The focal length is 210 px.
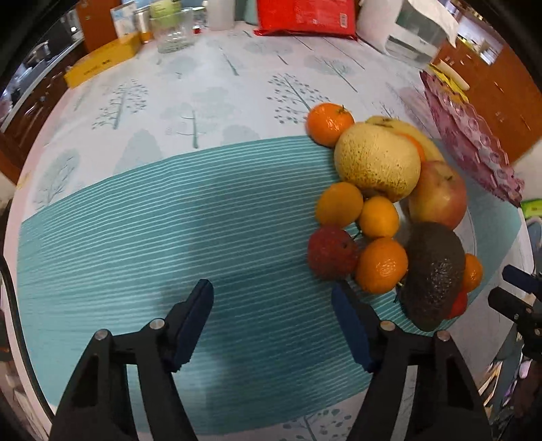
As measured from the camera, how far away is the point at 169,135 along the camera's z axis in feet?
0.565

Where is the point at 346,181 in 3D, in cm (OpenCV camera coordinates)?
(5.6, -3.5, 14.2)

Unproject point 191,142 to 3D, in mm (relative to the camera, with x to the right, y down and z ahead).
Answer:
(-72, -81, 171)

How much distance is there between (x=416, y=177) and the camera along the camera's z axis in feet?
0.398

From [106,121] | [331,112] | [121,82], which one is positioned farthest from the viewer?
[121,82]

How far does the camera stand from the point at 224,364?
116 millimetres

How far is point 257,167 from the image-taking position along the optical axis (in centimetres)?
16.7

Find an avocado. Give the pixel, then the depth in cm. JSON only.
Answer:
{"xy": [434, 275], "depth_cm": 10.1}

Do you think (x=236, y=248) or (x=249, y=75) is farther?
(x=249, y=75)

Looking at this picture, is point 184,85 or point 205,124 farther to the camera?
point 184,85

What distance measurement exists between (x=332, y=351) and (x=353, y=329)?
0.206 feet

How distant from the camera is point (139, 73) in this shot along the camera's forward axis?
21.7cm

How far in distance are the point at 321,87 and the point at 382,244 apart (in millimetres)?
225

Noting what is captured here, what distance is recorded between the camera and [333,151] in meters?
0.184

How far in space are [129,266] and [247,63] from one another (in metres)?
0.299

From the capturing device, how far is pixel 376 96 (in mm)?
240

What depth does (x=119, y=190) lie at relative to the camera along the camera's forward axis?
148mm

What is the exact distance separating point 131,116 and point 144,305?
0.211 metres

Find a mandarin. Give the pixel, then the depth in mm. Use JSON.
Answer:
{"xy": [381, 265], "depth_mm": 115}
